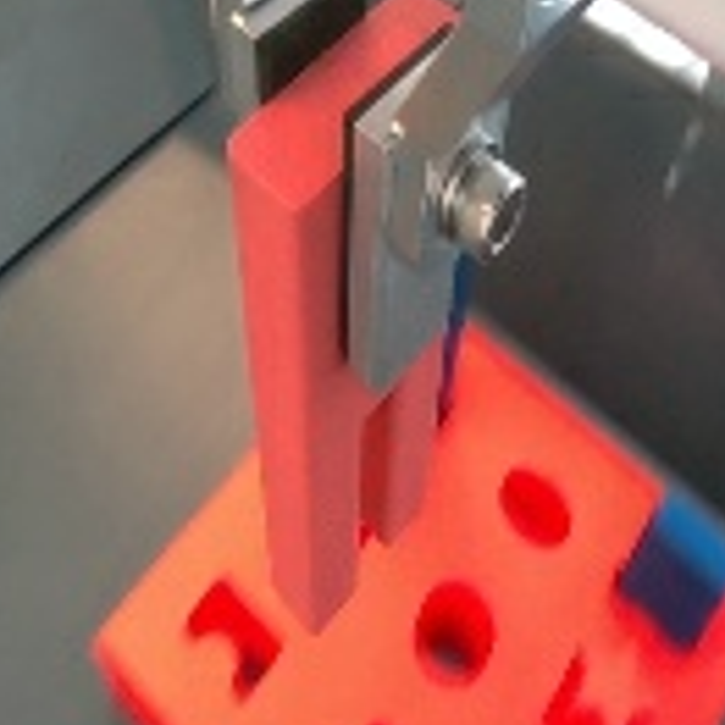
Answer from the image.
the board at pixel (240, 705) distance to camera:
373 mm
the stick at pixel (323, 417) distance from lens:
156 mm
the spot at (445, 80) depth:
113 mm
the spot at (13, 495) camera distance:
470 mm
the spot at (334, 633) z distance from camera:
392 mm
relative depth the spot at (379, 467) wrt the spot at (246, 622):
-211 mm
